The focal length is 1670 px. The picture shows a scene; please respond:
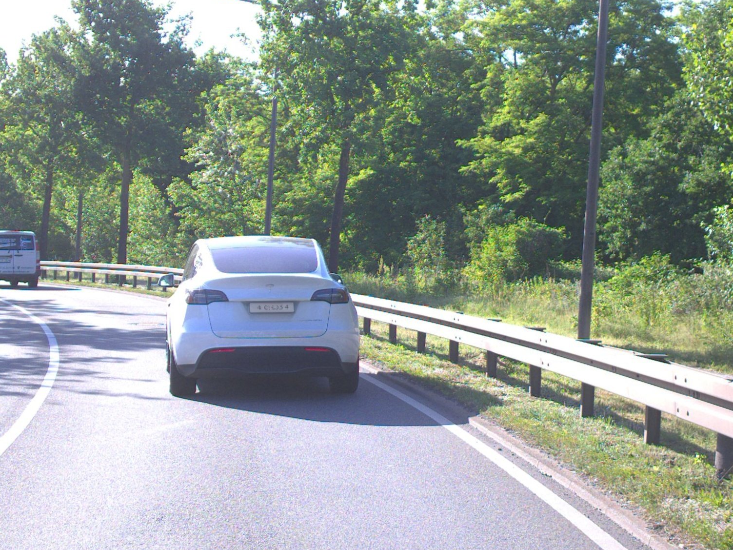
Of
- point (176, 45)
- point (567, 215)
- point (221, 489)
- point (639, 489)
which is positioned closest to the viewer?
point (639, 489)

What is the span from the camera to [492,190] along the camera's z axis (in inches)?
2444

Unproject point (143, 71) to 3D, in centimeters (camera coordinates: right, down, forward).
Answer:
(-733, -663, 5481)

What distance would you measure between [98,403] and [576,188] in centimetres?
4034

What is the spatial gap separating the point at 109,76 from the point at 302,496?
145 feet

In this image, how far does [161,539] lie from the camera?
8647 millimetres

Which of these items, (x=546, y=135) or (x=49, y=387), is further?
(x=546, y=135)

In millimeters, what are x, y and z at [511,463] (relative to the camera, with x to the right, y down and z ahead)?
(1013, 1310, 11706)

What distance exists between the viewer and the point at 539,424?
43.1 feet

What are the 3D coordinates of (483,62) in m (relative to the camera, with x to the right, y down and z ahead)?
(4.52, -8.16, 64.67)

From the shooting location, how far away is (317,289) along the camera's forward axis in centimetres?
1586

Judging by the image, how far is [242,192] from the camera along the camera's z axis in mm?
68195

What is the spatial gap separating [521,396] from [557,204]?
41642mm

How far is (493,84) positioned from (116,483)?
160 ft

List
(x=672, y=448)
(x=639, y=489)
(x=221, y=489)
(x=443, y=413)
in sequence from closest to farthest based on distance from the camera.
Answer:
(x=639, y=489)
(x=221, y=489)
(x=672, y=448)
(x=443, y=413)

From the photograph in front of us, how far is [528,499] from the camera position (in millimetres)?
9936

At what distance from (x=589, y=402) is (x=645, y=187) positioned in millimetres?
30613

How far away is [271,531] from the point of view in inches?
348

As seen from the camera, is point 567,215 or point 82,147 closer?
point 567,215

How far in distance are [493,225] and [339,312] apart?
133 feet

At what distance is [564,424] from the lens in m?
13.3

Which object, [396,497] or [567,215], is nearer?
[396,497]

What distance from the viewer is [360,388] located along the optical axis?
54.4 ft
